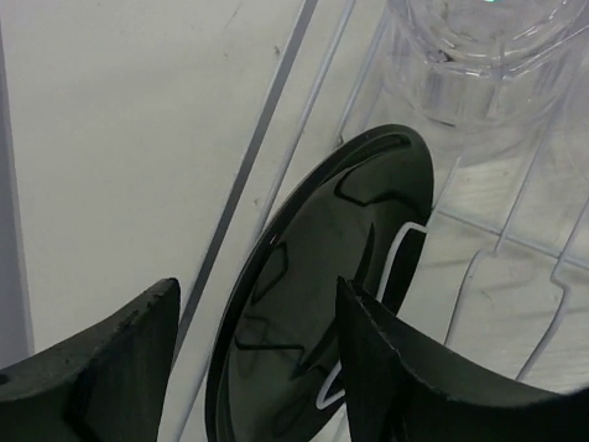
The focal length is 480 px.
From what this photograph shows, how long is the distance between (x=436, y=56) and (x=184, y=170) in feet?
0.611

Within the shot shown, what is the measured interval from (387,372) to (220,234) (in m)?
0.223

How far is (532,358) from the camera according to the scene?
24.6cm

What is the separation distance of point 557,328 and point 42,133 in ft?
1.123

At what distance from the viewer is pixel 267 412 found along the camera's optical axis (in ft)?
0.562

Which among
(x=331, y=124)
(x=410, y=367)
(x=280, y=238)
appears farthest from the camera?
(x=331, y=124)

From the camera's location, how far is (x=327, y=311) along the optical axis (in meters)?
0.184

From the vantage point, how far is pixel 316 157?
0.279m

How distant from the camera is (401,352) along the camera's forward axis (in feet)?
0.289

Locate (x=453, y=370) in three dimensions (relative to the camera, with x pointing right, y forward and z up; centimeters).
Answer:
(2.6, 7.9, -2.5)

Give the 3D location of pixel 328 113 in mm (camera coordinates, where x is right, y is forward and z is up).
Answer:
(19, 279, 62)

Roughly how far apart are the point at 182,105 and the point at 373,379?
0.253 metres

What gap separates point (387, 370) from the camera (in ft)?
0.264

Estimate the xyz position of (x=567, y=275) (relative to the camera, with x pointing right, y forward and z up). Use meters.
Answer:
(0.137, 0.244, -0.027)

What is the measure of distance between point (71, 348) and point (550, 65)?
159 mm

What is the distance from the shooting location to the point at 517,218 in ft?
0.822

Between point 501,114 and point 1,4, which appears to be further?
point 1,4

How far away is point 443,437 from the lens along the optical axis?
2.15 inches

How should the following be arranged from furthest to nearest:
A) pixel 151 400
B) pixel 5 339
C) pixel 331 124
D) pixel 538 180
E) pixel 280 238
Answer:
pixel 5 339 > pixel 331 124 > pixel 538 180 > pixel 280 238 > pixel 151 400

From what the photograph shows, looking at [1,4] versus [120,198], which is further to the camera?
[1,4]

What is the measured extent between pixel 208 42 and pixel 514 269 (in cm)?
22.1

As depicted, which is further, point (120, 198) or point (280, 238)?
point (120, 198)

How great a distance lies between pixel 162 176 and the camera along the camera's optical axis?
30.7 centimetres
